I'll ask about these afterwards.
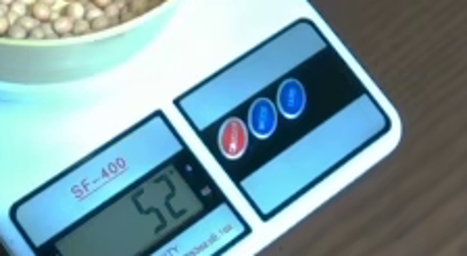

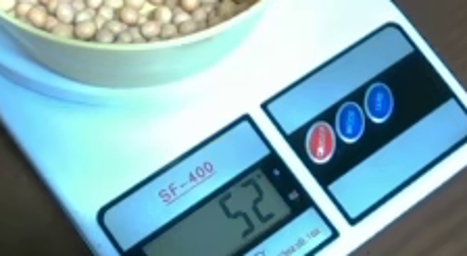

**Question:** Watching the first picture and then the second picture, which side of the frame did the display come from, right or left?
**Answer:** left

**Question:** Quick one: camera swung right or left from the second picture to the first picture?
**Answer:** right

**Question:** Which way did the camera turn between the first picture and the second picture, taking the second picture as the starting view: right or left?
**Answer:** right

